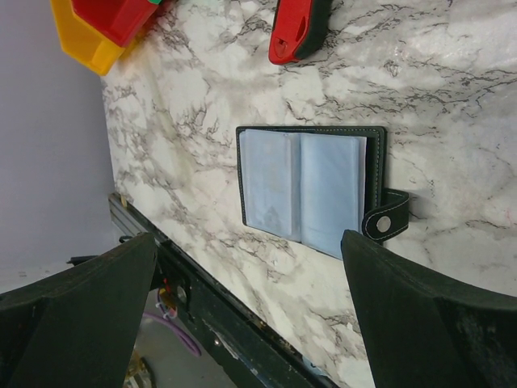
If the camera pans right, will the strap seen at (386, 221) drift toward the middle of the frame? -> Yes.
Where should a highlight box go to cover the strap seen at (386, 221), right or left? -> Right.
